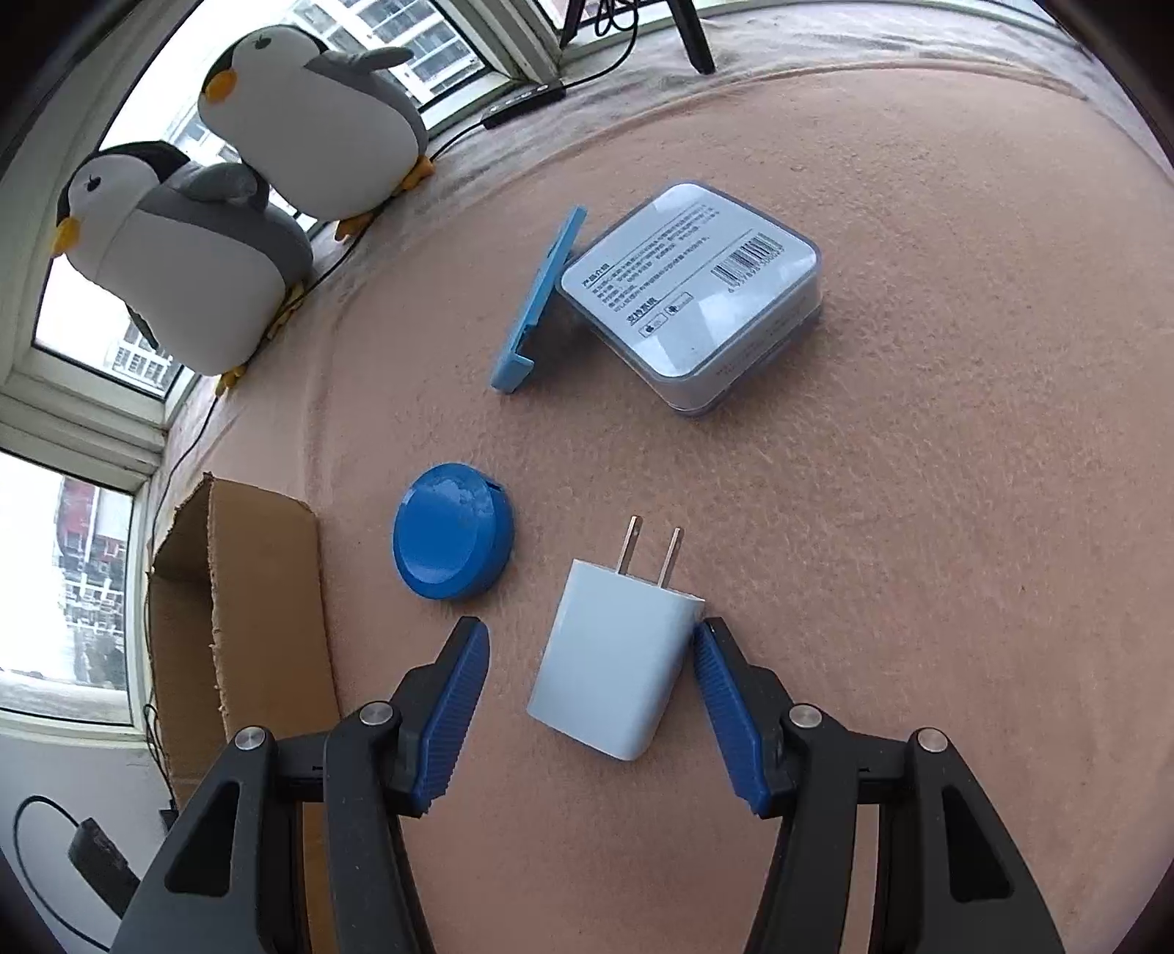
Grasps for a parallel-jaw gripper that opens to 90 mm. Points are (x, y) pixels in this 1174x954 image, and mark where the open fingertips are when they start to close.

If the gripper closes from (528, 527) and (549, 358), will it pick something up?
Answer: No

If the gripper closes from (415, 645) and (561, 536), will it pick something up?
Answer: No

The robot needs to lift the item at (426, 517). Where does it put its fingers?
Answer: [[435, 627], [482, 443]]

